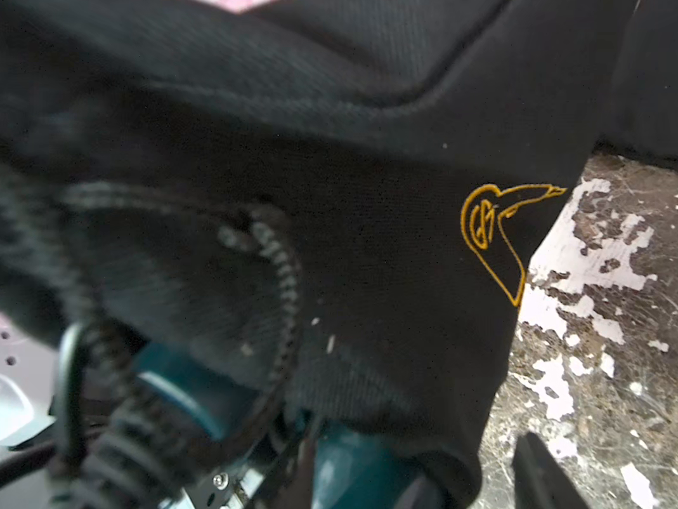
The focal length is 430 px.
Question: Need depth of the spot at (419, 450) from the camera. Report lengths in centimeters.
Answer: 10.8 centimeters or so.

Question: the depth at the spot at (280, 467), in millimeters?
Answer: The depth is 87 millimeters.

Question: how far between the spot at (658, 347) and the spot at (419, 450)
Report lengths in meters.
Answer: Roughly 0.245 meters in a straight line.

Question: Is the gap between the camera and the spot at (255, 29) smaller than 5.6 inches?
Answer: Yes.

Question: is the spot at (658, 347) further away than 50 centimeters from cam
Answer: No.

